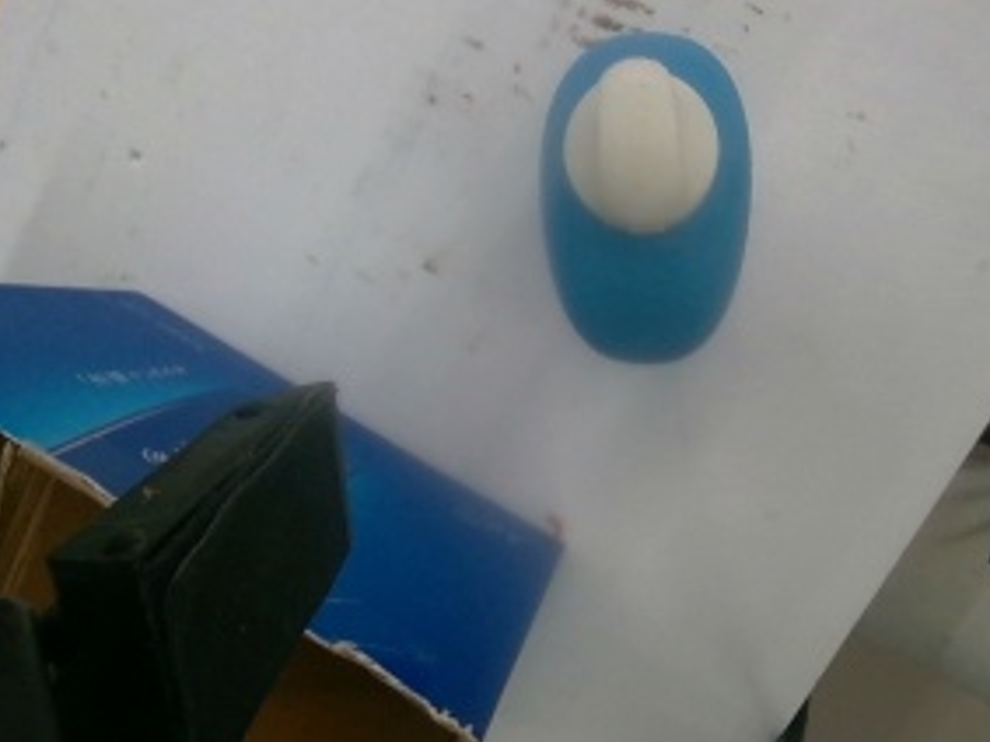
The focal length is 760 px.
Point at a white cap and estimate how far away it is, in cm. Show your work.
Location: (641, 127)
Edge pixels: (582, 98), (698, 200)
Apparent size = √((698 − 582)² + (200 − 98)²) = 154 px
True size ≈ 3.2 cm
Depth = focal length × true size / apparent size = 760 × 3.2 / 154 = 15.8 cm
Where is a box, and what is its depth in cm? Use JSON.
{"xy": [36, 390], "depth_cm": 23.7}
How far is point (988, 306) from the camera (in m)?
0.336
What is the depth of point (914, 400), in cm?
34.2
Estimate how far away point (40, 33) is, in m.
0.363
